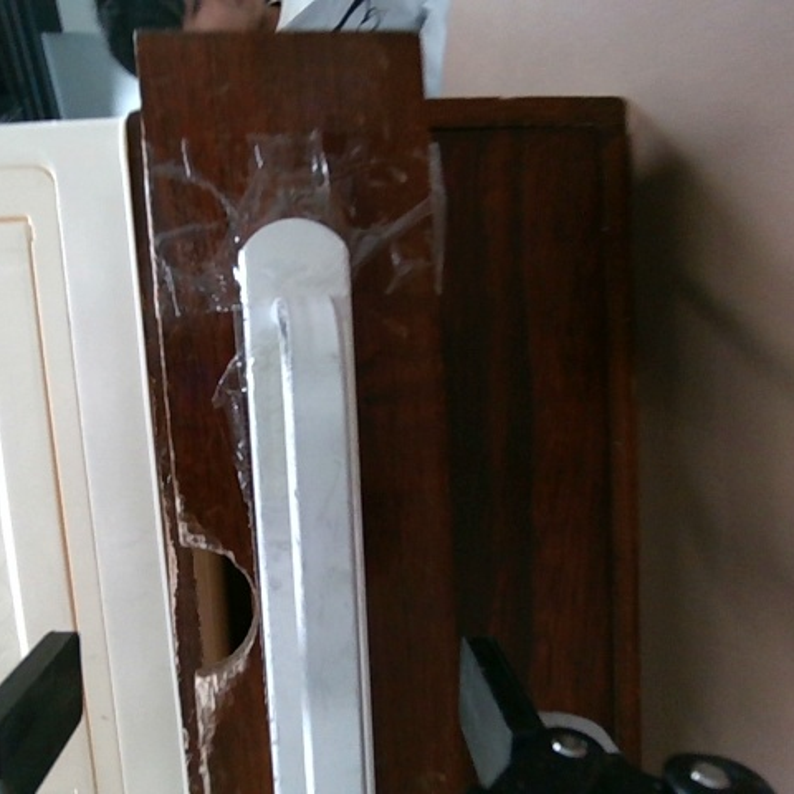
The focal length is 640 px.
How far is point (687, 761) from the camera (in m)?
0.097
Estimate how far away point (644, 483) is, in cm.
28.7
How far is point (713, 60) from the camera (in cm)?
22.4
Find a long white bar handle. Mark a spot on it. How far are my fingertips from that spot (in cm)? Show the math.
Where the fingertips would meet: pixel (264, 611), depth ≈ 16.3 cm
Long white bar handle: pixel (308, 528), depth ≈ 14.5 cm
Forward = object depth − fingertip depth = 14.5 − 16.3 = -1.8 cm
Right of the fingertips ≈ 1.1 cm
Down from the fingertips ≈ -2.5 cm
Total distance = √(forward² + right² + down²) = √((-1.8)² + 1.1² + (-2.5)²) = 3.3 cm
